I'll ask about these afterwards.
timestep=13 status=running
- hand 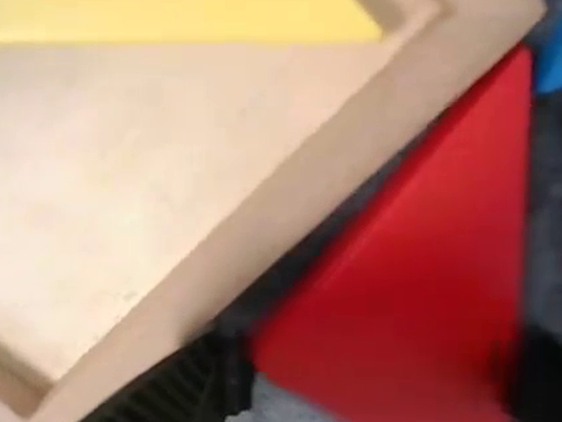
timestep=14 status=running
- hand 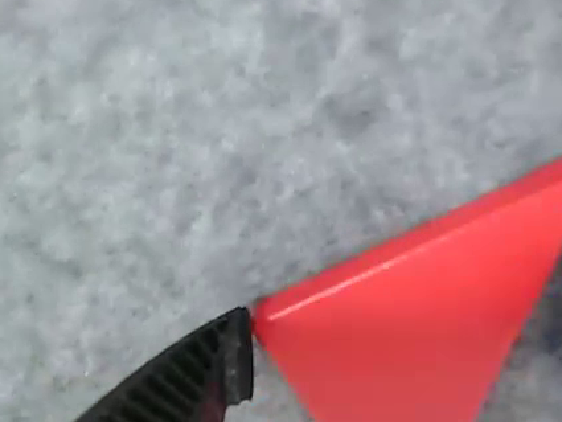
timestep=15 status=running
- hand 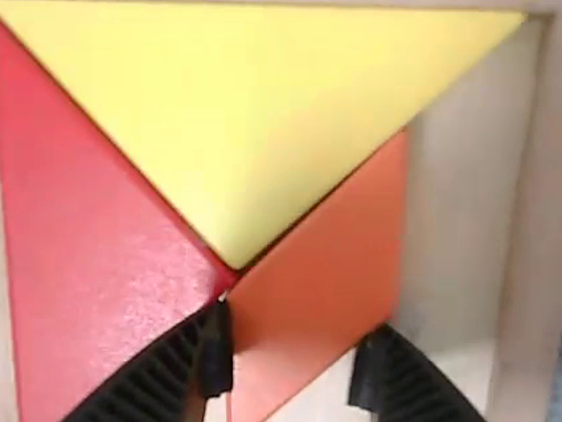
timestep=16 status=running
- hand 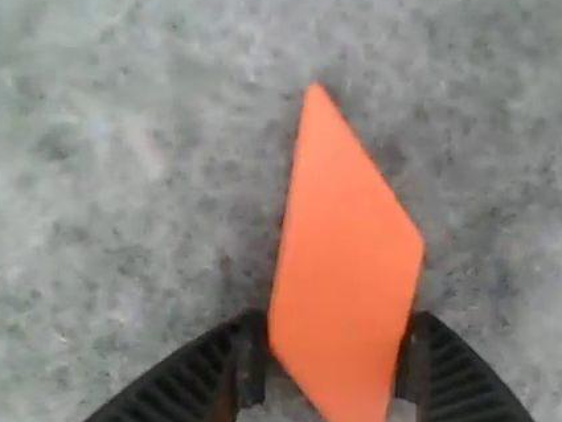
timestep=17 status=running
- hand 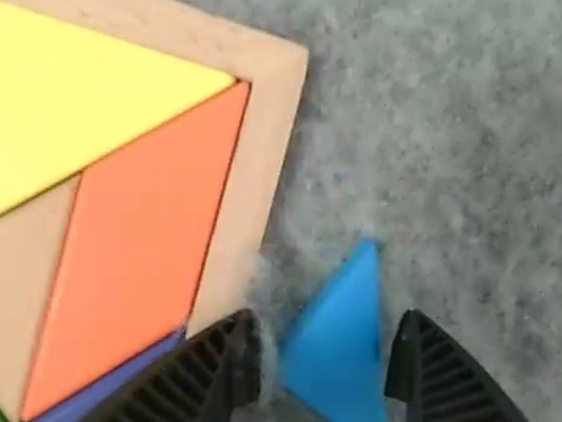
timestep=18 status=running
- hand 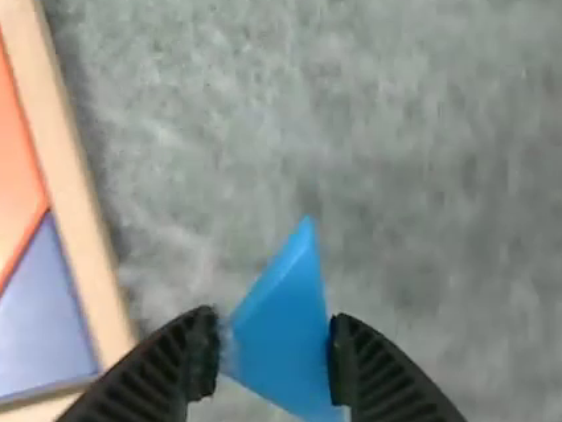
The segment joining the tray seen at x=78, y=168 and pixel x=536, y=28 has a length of 13.5 cm.
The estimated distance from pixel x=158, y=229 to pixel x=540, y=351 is 12.2 cm.
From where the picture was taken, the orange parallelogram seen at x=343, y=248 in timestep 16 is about 11.7 cm away.
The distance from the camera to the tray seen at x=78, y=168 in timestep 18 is 16.3 cm.
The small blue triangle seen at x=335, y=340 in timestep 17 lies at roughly 12.3 cm from the camera.
